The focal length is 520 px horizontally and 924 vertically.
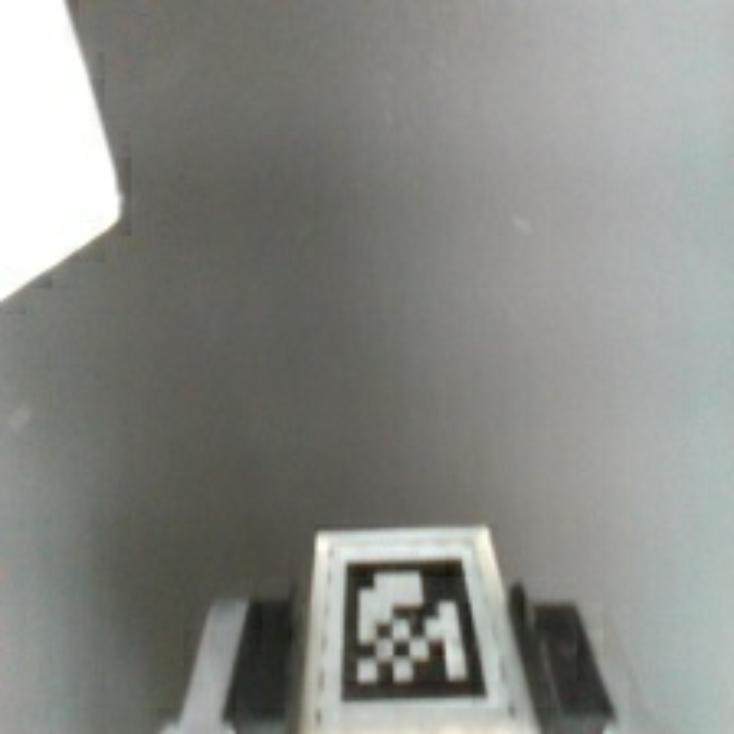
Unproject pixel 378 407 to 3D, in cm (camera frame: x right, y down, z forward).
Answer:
(0.2, 0.7, 14.4)

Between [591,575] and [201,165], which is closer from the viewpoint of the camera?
[201,165]

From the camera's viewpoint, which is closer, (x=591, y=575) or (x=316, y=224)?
(x=316, y=224)

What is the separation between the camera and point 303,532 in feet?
0.495

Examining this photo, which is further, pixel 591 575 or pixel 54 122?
pixel 591 575

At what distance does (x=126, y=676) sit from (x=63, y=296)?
0.220 ft

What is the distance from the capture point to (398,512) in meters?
0.150

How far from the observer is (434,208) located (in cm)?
13.4

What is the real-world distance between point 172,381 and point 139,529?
28mm

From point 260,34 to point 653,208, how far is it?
0.103 meters

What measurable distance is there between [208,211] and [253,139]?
0.016m

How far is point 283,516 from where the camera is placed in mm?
150

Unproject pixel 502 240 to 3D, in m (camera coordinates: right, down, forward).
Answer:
(0.034, -0.018, 0.136)

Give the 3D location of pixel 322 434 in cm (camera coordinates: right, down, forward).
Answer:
(-1.4, 1.2, 14.5)

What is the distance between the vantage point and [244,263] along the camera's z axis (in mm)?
136

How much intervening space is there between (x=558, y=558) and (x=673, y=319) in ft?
0.161

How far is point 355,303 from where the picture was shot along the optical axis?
0.454 feet

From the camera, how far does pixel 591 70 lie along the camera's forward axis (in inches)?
5.05

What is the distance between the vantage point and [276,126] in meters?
0.129

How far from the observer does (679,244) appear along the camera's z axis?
0.137 meters

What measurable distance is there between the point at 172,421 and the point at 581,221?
11.4cm
